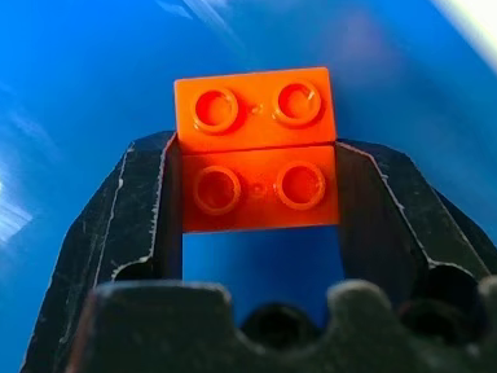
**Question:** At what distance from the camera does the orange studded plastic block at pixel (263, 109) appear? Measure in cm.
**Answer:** 10.5

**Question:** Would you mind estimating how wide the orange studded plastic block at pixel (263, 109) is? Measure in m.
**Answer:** 0.015

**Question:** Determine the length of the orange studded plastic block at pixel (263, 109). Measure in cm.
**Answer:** 3.2

